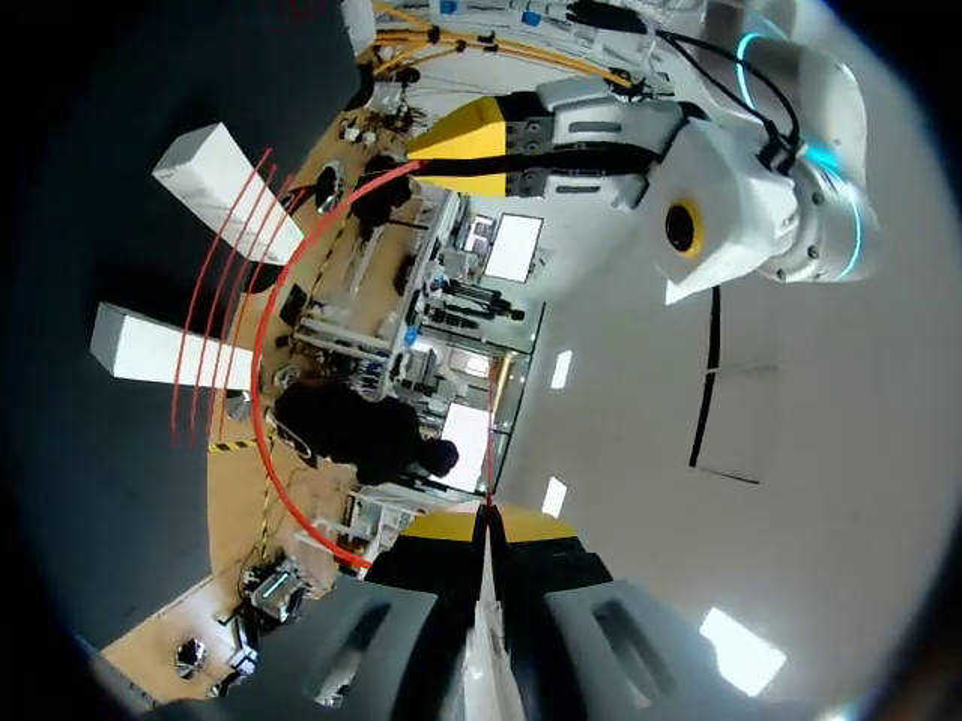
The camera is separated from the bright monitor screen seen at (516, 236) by 245.1 cm.
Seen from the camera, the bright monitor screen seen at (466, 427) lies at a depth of 227.7 cm.
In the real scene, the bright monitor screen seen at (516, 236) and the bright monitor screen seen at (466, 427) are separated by 157.2 cm, point to point.
